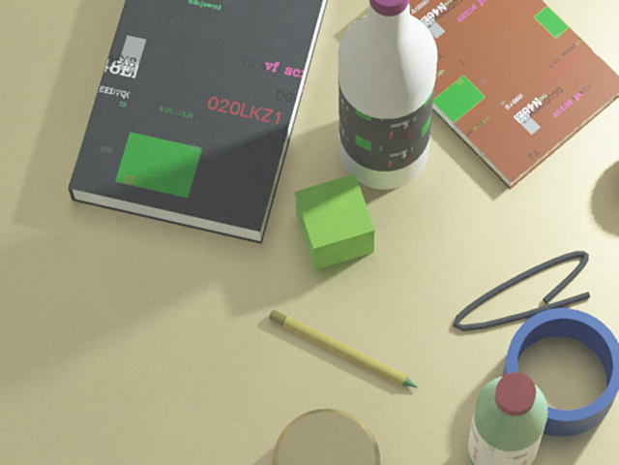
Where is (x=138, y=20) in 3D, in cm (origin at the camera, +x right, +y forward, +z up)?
(-14.6, 186.7, 18.0)

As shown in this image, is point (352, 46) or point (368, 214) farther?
point (368, 214)

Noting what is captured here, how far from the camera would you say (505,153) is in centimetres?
183.2

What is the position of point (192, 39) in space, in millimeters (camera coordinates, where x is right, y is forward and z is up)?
(-99, 1860, 164)

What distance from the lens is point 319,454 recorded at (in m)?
1.728

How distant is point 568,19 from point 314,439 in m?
0.441

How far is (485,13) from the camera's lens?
1878 millimetres

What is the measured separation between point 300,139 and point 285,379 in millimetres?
212

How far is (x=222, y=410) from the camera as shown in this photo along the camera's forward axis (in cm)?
177.8

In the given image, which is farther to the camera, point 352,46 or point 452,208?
point 452,208

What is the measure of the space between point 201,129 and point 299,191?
0.107 m

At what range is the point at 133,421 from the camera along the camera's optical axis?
1.776 metres

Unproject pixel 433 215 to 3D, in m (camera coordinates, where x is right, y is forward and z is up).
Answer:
(0.104, 1.833, 0.014)

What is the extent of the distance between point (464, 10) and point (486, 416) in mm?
408

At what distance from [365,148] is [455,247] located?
124mm

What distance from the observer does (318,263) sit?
180.8 centimetres

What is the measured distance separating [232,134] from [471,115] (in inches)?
7.96

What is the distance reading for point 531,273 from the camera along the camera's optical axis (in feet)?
5.932

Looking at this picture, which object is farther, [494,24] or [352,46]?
[494,24]

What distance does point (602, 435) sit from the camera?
1765 millimetres

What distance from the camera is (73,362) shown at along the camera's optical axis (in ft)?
5.887
